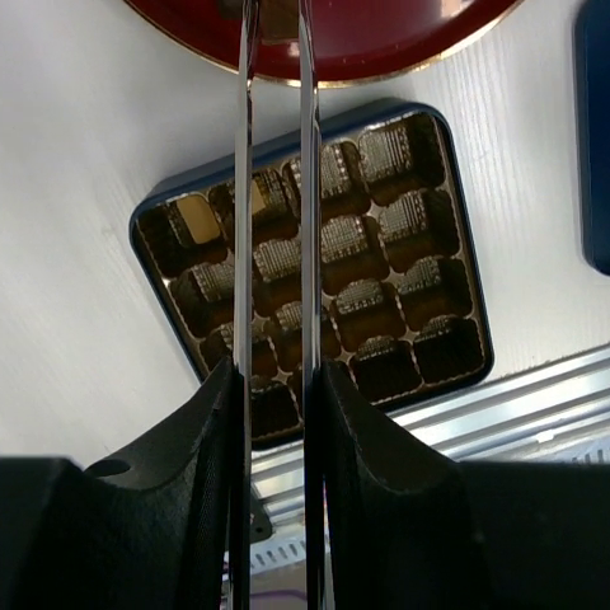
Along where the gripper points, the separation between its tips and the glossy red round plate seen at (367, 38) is 21.7 centimeters.
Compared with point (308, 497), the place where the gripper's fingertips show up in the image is higher.
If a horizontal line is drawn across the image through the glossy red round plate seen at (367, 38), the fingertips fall below it.
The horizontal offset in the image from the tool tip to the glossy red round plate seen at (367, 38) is 5.1 centimeters to the right.
